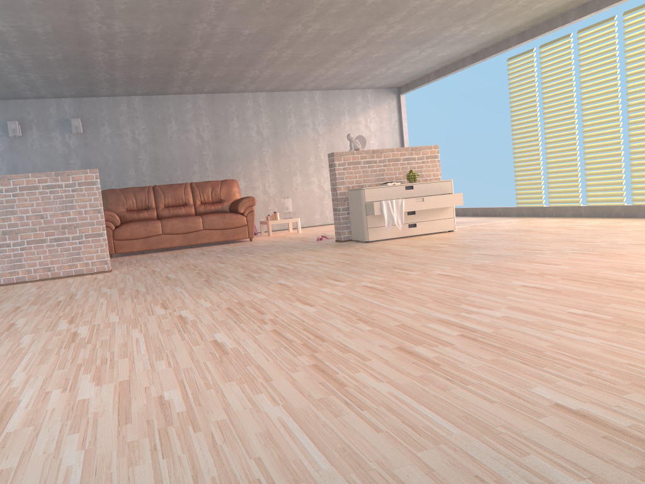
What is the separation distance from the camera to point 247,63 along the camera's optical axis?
772cm

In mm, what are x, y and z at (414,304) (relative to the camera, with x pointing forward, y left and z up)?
(2784, -457, -309)

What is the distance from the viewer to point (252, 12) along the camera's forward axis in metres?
5.65

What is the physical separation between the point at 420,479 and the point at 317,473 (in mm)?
218

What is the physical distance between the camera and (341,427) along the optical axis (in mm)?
1405

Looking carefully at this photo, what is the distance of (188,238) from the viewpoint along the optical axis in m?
7.84

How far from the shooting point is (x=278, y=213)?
908 cm

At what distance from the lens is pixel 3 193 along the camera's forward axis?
5358 mm

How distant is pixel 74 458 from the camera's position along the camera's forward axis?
1.38 meters

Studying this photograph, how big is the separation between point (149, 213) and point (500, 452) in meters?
7.66

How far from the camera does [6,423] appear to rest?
5.44ft

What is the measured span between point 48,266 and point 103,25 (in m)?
2.46

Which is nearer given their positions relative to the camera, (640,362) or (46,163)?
(640,362)

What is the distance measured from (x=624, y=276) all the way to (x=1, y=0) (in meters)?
5.16

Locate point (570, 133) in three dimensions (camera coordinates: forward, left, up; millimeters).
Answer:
(6904, -3064, 1343)

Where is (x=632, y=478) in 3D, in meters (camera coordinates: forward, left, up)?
(1.05, -0.59, -0.45)

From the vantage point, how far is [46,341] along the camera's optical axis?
2.73 meters

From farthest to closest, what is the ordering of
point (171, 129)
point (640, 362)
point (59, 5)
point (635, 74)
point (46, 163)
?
point (171, 129) > point (46, 163) > point (635, 74) > point (59, 5) > point (640, 362)

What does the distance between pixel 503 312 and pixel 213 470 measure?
158cm

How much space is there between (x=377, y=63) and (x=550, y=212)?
3.37 m

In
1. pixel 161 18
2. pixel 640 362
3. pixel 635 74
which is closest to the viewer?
pixel 640 362

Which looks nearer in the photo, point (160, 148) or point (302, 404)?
point (302, 404)

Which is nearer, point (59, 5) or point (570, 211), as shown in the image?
point (59, 5)
